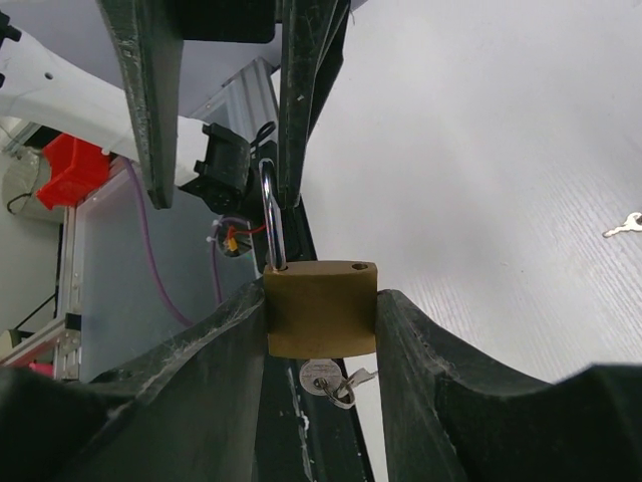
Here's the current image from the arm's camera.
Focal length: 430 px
**Question:** Ranking the brass padlock at 321,305 and the spot at pixel 441,218 by distance from the camera, which comes out farther? Answer in a sentence.
**Answer:** Comparing the spot at pixel 441,218 and the brass padlock at 321,305, the more distant object is the spot at pixel 441,218.

**Question:** Ranking the spot at pixel 268,456 and the spot at pixel 456,75 by distance from the camera, which comes out farther? Answer in a sentence.
**Answer:** Comparing the spot at pixel 456,75 and the spot at pixel 268,456, the more distant object is the spot at pixel 456,75.

**Question:** Ranking the spot at pixel 323,231 and the spot at pixel 136,267 by distance from the camera, which comes out farther? Answer in a sentence.
**Answer:** Comparing the spot at pixel 136,267 and the spot at pixel 323,231, the more distant object is the spot at pixel 136,267.

**Question:** Ranking the spot at pixel 531,229 and the spot at pixel 33,406 by distance from the camera, which comes out farther? Answer in a sentence.
**Answer:** Comparing the spot at pixel 33,406 and the spot at pixel 531,229, the more distant object is the spot at pixel 531,229.

